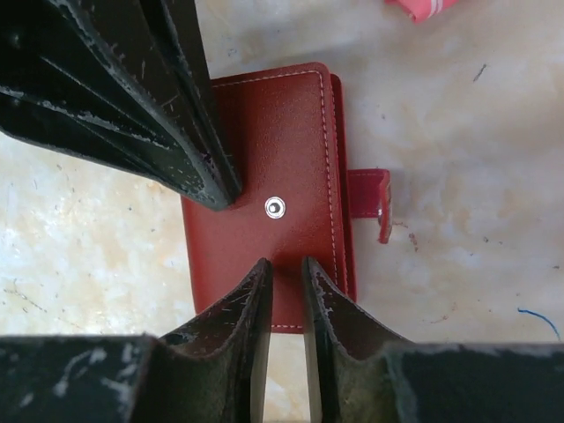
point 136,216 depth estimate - 201 mm
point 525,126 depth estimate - 144 mm
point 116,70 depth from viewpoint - 90 mm
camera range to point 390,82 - 156 mm
